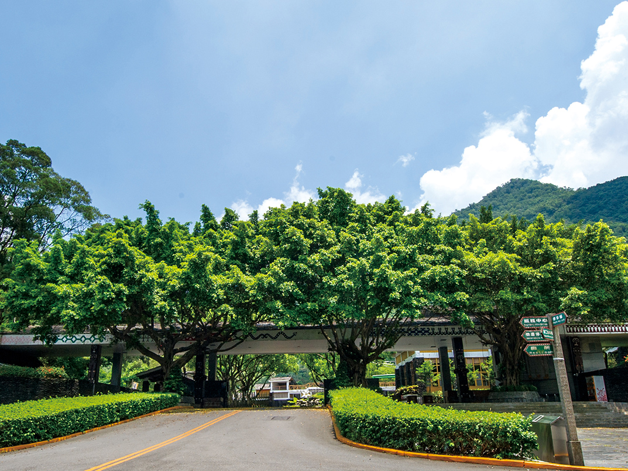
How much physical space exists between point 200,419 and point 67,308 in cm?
730

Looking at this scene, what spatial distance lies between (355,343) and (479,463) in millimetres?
20897

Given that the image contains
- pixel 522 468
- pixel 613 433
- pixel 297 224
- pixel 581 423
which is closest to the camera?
pixel 522 468

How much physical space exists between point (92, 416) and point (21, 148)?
20.8m

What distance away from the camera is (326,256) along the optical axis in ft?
74.4

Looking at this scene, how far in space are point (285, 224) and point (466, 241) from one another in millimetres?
8586

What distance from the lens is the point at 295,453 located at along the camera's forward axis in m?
11.1

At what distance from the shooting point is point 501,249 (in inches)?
967

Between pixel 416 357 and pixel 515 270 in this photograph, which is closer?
pixel 515 270

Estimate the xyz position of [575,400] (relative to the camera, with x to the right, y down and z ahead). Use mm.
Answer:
(13115, 8403, 27125)

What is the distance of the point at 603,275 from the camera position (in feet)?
74.3

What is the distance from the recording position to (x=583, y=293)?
71.4 feet

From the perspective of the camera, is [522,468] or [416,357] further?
[416,357]

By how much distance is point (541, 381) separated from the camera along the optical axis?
31.9 meters

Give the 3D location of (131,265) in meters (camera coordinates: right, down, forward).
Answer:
(-8.18, 1.37, 22.76)

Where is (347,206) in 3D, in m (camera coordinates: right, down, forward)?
(1.58, -1.35, 25.90)

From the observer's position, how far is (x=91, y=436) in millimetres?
14475

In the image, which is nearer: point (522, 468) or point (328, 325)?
point (522, 468)

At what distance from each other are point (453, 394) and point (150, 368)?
42.6 m

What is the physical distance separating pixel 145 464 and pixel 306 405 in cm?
2554

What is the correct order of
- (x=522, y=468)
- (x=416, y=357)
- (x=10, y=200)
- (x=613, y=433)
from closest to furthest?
(x=522, y=468)
(x=613, y=433)
(x=10, y=200)
(x=416, y=357)

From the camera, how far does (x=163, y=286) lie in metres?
22.4

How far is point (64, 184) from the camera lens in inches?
1209
